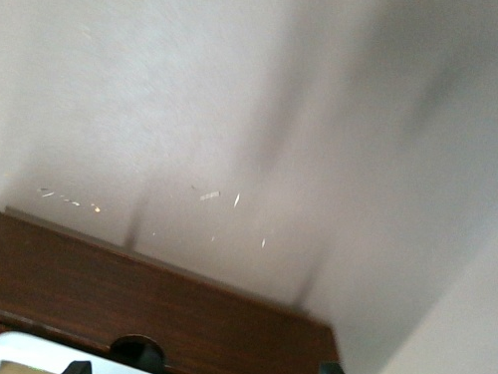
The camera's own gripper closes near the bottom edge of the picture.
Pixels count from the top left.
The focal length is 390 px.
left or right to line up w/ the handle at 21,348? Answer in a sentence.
Horizontally, the handle at 21,348 is offset from the gripper to the left.
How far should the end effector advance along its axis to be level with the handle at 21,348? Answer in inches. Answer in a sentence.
In the gripper's forward direction, the gap from the tips to the handle at 21,348 measures 1.8 inches.
